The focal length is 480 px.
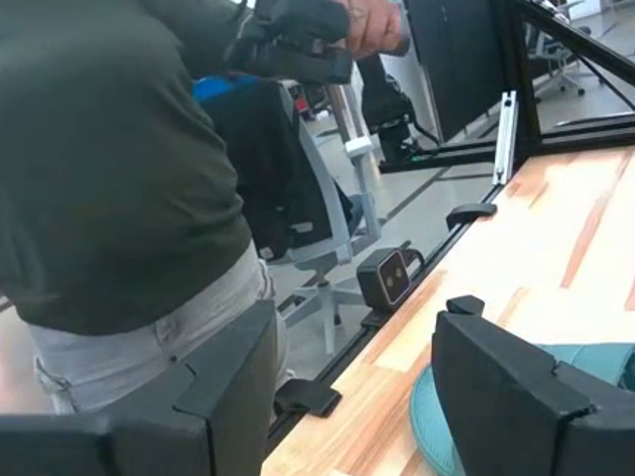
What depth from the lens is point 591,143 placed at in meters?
0.71

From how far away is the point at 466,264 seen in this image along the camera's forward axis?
1.687 ft

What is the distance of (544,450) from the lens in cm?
6.2

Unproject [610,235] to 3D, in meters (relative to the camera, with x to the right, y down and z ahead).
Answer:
(0.292, -0.003, 0.478)

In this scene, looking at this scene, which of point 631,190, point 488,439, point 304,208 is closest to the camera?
point 488,439

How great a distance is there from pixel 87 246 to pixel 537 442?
518 mm

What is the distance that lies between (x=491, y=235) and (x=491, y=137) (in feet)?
1.11

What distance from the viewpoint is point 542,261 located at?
47.3 cm

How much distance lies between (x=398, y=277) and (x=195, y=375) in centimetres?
42.2

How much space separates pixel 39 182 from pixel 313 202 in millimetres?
1164

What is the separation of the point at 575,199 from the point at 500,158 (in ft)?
0.54

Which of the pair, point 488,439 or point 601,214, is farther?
point 601,214

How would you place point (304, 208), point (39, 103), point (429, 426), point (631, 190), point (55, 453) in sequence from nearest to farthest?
1. point (55, 453)
2. point (429, 426)
3. point (39, 103)
4. point (631, 190)
5. point (304, 208)

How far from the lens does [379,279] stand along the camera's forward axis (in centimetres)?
45.9

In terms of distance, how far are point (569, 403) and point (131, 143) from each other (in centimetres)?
51.8

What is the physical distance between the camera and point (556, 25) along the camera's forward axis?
0.67 metres

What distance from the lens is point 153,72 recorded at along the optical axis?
50.8cm

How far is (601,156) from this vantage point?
2.181 ft

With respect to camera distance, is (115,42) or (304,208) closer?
(115,42)

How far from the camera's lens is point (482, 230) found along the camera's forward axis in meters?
0.57

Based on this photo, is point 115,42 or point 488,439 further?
point 115,42

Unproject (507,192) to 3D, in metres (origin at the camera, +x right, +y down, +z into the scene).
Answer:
(0.261, -0.063, 0.659)

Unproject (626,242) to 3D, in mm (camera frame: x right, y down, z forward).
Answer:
(293, 4, 455)
